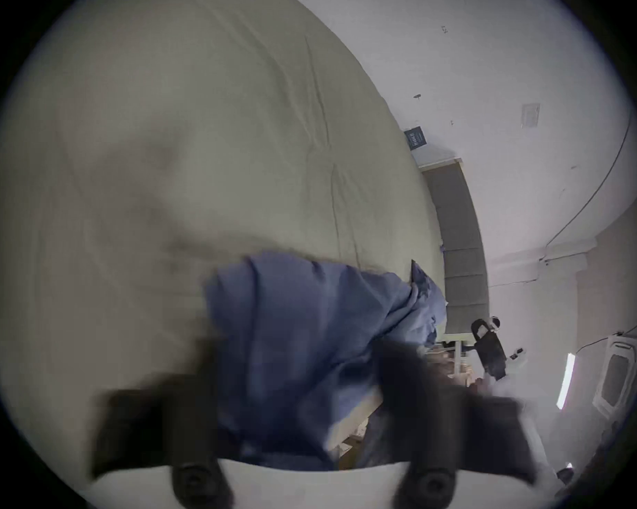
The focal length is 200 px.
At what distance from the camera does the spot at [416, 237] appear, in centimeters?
55.7
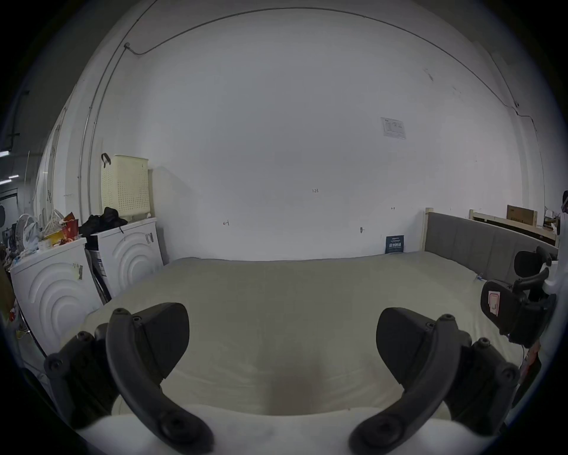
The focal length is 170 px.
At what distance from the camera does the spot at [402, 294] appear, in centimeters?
58.9
